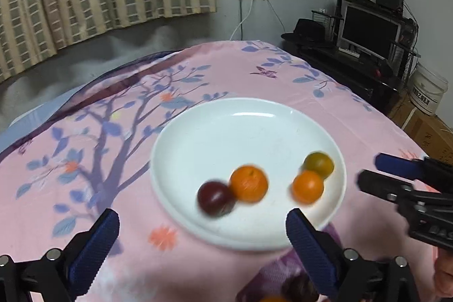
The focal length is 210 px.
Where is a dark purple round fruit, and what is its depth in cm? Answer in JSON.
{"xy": [217, 200], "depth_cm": 20.2}
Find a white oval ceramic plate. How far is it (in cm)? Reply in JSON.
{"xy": [218, 136], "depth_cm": 31.9}
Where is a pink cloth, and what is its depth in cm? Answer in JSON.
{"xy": [166, 289], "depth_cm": 17.3}
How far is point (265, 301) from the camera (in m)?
0.143
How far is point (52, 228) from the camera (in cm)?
21.7
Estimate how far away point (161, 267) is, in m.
0.189
